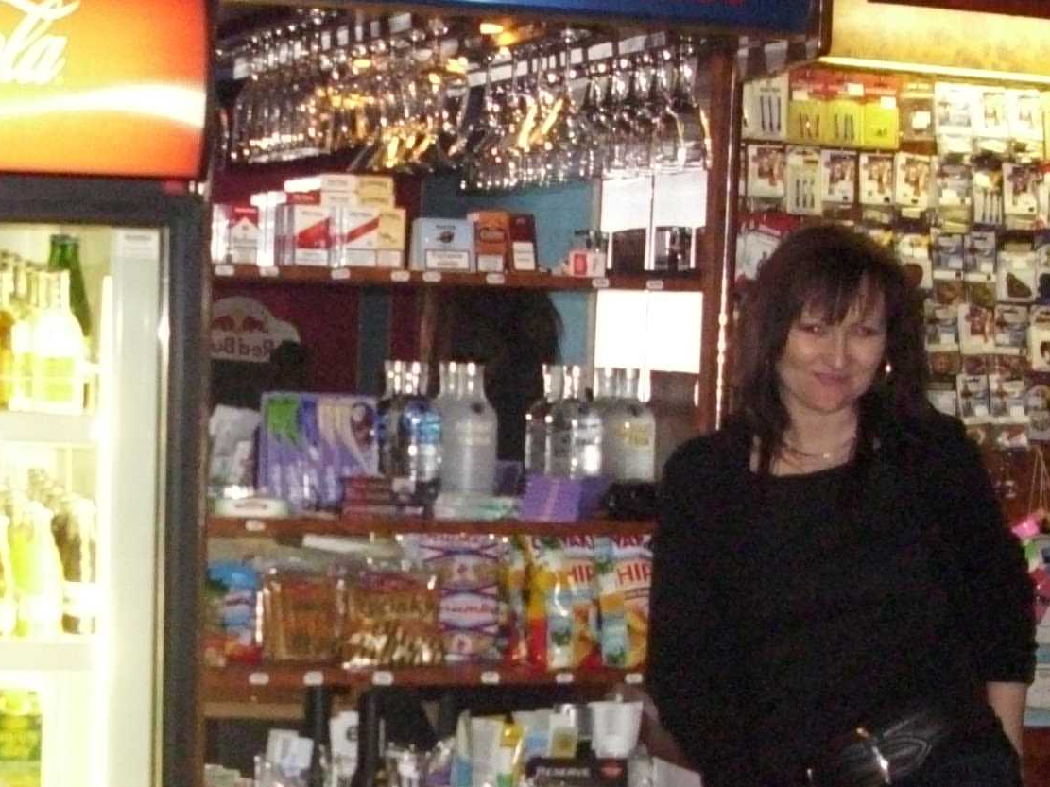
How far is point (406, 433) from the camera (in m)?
3.758
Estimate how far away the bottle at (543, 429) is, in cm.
410.3
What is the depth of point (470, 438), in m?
3.970
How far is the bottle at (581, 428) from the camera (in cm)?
386.0
